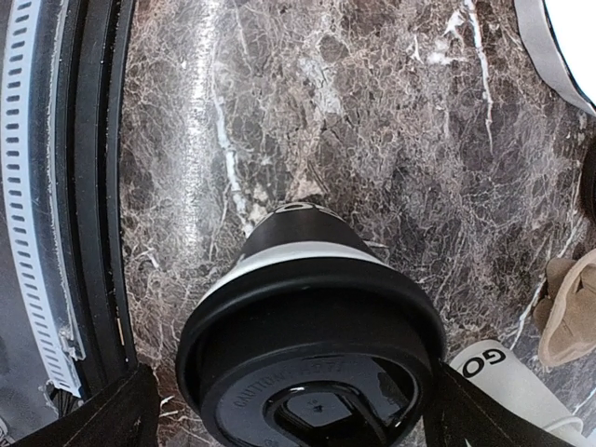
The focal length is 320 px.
- camera depth of the spot at pixel (275, 171): 18.8 cm
- depth of the spot at pixel (371, 422): 8.4 cm
- straight-line distance the spot at pixel (103, 182) to the spot at pixel (535, 201): 30.9 cm
- the spot at pixel (317, 331)/the spot at pixel (535, 201) closer to camera: the spot at pixel (317, 331)
